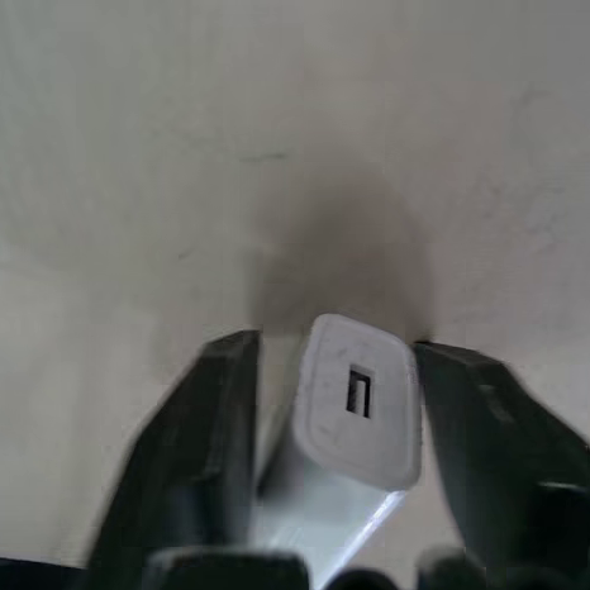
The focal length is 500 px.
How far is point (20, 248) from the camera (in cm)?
10.5
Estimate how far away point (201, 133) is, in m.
0.086
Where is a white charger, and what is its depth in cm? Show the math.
Location: (347, 462)
Edges: (283, 439), (416, 481)
Span in the image = sqrt((416 - 283)^2 + (481 - 439)^2) = 139 px
Real span ≈ 2.3 cm
Depth = focal length * real span / span in the image = 500 * 2.3 / 139 = 8.3 cm
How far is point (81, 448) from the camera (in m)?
0.155
